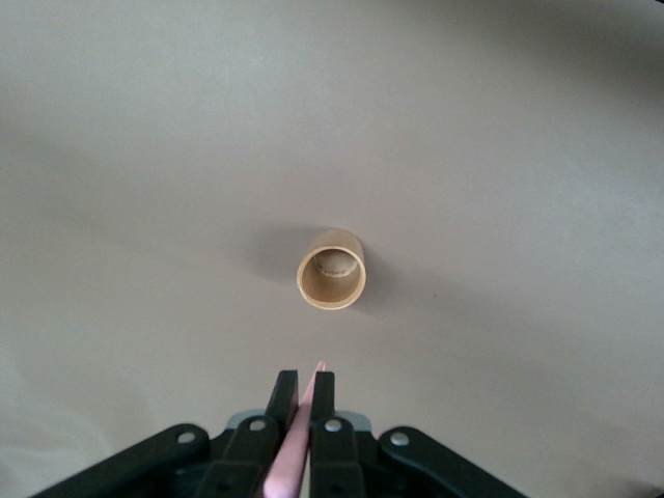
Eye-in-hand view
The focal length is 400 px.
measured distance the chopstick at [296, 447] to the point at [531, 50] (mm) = 591
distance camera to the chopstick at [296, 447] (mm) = 114
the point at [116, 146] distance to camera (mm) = 584
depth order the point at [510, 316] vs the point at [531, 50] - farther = point at [510, 316]
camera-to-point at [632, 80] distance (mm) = 530
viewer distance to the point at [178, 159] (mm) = 583
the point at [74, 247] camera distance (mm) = 621
